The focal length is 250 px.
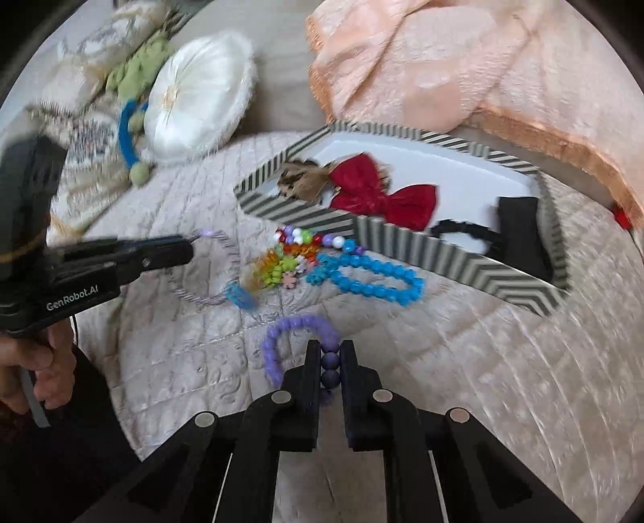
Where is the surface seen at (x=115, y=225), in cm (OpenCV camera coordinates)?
(-43.8, -12.6, 37.0)

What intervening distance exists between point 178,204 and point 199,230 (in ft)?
0.41

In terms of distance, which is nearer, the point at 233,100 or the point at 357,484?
the point at 357,484

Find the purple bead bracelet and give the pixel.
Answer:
[297, 325]

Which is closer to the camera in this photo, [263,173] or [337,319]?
[337,319]

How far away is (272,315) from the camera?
0.18 m

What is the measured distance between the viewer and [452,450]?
53mm

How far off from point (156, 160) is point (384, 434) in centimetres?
74.2

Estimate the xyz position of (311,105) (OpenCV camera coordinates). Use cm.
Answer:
(-3.0, -40.4, 44.9)

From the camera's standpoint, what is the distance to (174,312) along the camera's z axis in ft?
0.65

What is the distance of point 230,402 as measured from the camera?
143 millimetres

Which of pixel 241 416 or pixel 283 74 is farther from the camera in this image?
pixel 283 74

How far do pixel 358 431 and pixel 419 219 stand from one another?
189mm

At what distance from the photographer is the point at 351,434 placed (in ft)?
0.21

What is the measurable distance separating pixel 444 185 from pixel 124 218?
571 mm

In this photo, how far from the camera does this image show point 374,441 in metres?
0.06

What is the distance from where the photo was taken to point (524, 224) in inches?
6.40

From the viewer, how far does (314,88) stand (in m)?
0.36
